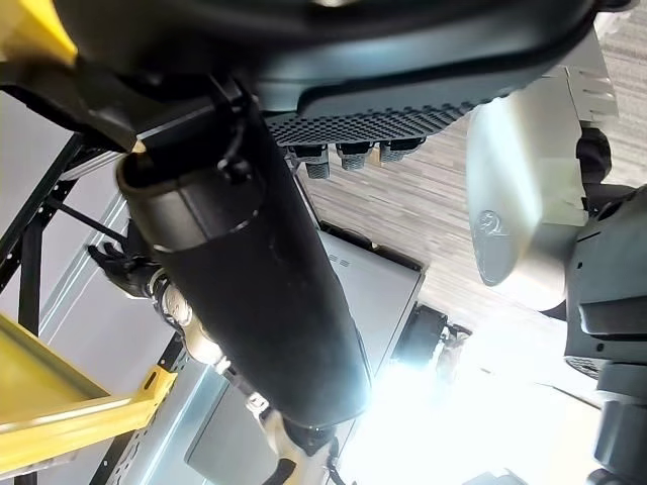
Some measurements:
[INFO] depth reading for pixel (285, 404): 0.085 m
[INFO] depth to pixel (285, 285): 0.068 m
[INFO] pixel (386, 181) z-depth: 1.140 m
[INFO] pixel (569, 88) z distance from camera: 0.211 m
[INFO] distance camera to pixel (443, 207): 1.097 m
